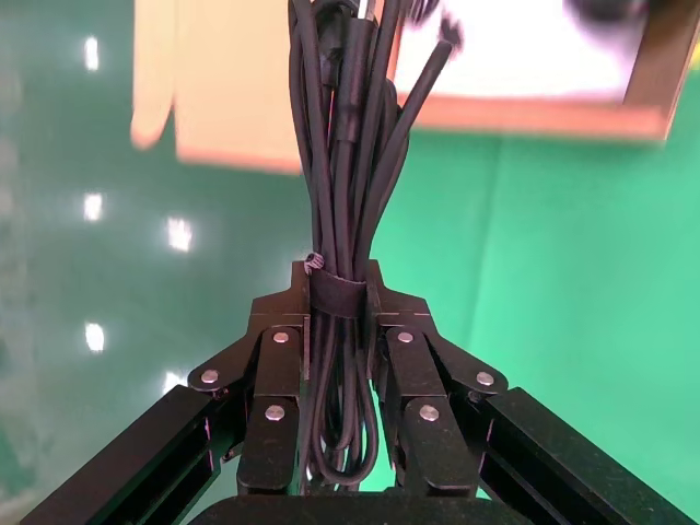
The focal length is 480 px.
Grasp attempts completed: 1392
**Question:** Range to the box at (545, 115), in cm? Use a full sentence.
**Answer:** The camera is separated from the box at (545, 115) by 28.8cm.

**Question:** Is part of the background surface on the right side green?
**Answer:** Yes, the surface on the right side is green.

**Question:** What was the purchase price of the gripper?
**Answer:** The photo cannot show its price.

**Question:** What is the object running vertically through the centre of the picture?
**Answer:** It is a bundle of cables.

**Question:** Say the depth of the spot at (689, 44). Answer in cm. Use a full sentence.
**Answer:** Relative to the camera, the spot at (689, 44) sits at a depth of 24.9cm.

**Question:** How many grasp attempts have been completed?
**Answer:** A total of 1392 grasp attempts have been completed.

